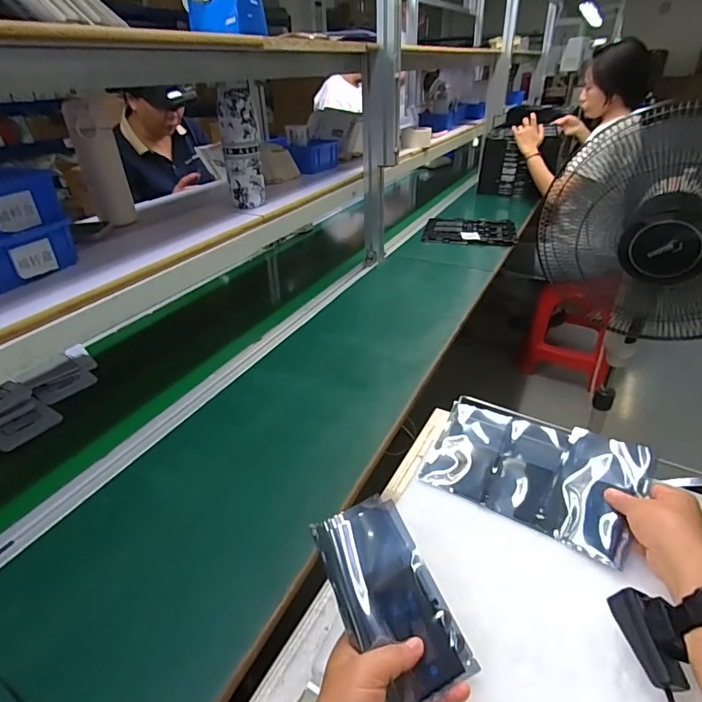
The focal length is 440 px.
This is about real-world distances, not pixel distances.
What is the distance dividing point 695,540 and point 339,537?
30.9 centimetres

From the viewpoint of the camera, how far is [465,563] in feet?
1.55

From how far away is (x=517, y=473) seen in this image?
1.849 feet

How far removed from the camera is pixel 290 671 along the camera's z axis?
1.357ft

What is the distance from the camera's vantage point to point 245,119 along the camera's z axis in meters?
0.74

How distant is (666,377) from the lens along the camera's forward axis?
2247mm

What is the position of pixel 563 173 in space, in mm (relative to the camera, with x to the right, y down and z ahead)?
(714, -597, 1498)

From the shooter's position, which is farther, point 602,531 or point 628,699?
point 602,531

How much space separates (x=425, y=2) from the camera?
7.012ft

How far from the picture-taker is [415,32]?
1.81 metres

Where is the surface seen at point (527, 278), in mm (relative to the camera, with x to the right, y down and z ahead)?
(698, -287, 1765)

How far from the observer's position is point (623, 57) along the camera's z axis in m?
1.32

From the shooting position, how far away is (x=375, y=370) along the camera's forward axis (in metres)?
0.78

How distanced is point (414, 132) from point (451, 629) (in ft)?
4.39

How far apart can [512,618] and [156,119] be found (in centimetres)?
148.9

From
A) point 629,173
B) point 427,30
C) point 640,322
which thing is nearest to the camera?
point 640,322

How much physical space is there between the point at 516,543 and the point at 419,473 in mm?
133

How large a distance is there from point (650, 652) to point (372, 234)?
0.97m

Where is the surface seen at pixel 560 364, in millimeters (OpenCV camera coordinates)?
(863, 56, 1839)

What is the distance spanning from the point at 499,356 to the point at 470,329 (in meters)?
0.18

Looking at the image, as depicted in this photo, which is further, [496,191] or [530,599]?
[496,191]

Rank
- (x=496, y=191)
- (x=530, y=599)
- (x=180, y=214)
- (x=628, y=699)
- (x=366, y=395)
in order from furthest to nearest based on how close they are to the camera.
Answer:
(x=496, y=191) > (x=180, y=214) > (x=366, y=395) > (x=530, y=599) > (x=628, y=699)

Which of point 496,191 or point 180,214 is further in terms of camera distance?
point 496,191
